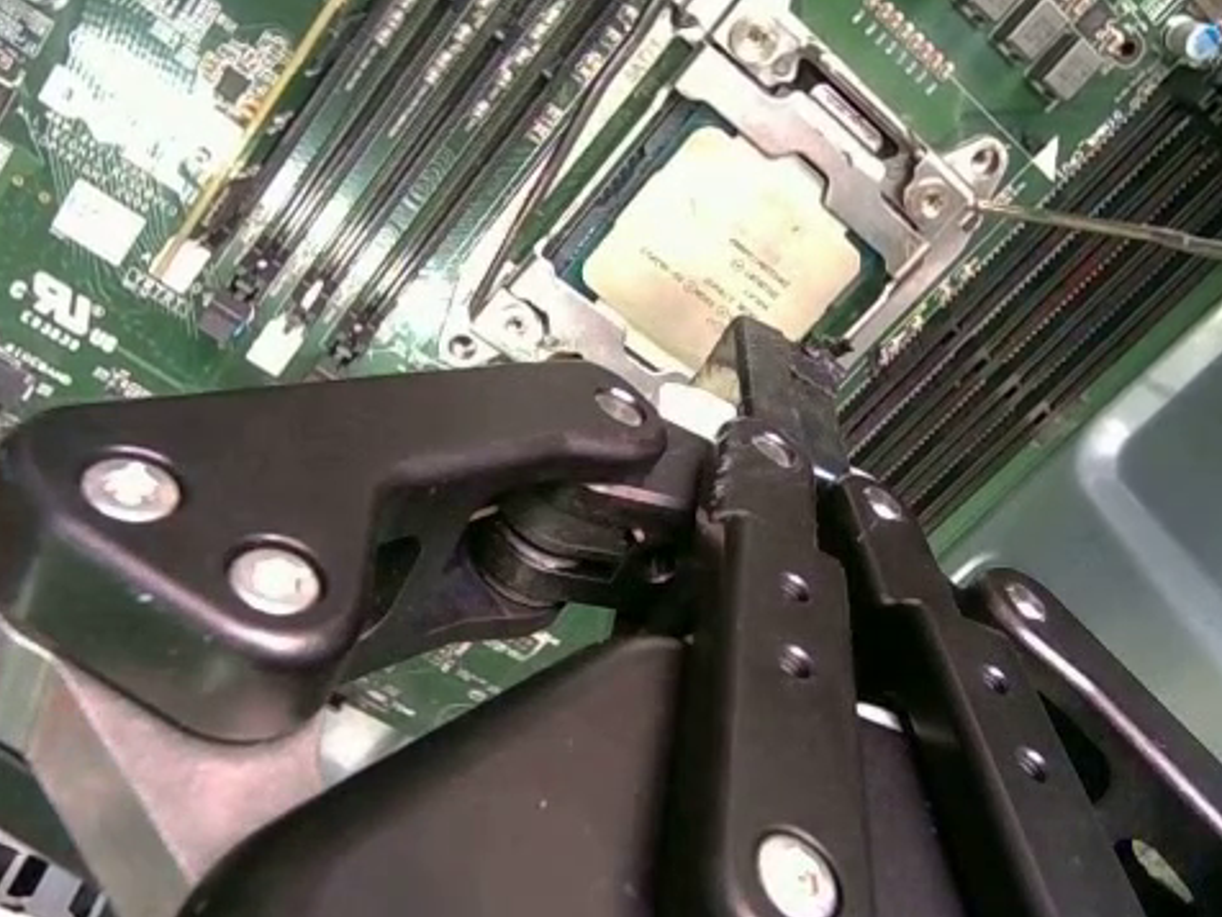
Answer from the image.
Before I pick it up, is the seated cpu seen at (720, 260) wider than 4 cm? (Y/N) Y
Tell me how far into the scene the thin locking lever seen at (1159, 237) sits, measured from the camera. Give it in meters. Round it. roughly 0.18 m
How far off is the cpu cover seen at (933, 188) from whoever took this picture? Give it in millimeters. roughly 192 mm
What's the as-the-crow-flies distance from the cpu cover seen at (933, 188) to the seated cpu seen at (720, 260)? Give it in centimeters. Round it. roughly 4 cm
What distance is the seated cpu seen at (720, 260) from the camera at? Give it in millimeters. roughly 194 mm
